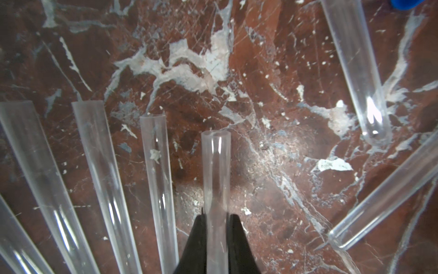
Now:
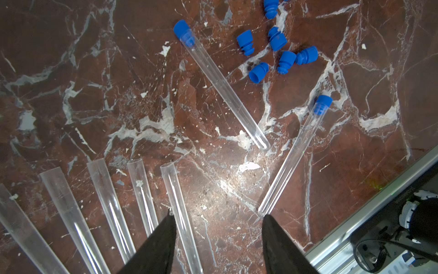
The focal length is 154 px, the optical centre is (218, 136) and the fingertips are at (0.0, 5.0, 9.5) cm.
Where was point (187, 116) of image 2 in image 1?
[255, 53]
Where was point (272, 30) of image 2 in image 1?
out of view
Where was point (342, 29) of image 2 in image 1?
out of view
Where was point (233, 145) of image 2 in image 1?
[319, 123]
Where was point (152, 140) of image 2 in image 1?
[187, 86]
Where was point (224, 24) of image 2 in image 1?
out of view
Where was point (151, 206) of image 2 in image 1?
[168, 194]
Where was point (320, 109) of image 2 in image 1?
out of view
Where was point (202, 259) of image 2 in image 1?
out of view
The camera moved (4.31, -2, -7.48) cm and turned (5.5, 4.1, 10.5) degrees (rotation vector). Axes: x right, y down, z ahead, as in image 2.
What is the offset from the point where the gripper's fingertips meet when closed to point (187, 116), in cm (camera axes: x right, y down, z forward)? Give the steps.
Same point in image 1: (255, 53)
Lens distortion: small
With the camera's turn undone = (255, 53) rotated by (-5.5, -4.1, -10.5) degrees = (229, 68)
Shift in y = 68 - 116 = -48 px
Pixels from centre = 68 - 136 = -68 px
Depth = (focal length · move down - pixels from centre · move ahead) / shift = (154 · (-2) - (-68) · (-7.48)) / (-48) = (-308 - 508.64) / (-48) = -816.64 / (-48) = 17.0 cm
Right of the camera = (x - centre x) · depth / focal length = (187 - 218) · 17.0 / 154 = -3.4 cm
Down from the camera = (y - centre y) · depth / focal length = (116 - 136) · 17.0 / 154 = -2.2 cm
From the fingertips = (right, down, depth) - fingertips = (-3.4, -2.2, 17.0) - (0.0, 5.0, 9.5) = (-3.4, -7.2, 7.5) cm
If I closed now, would that point be between the fingertips? no
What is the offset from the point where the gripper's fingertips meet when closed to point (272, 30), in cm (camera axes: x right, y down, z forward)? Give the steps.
Same point in image 1: out of view, so can't triangulate
Estimated depth ≈ 16.8 cm
Right of the camera ≈ 5.9 cm
Down from the camera ≈ -10.9 cm
From the fingertips = (right, down, depth) - fingertips = (5.9, -10.9, 16.8) - (0.0, 5.0, 9.5) = (5.9, -15.9, 7.3) cm
If I closed now, would that point be between the fingertips? no
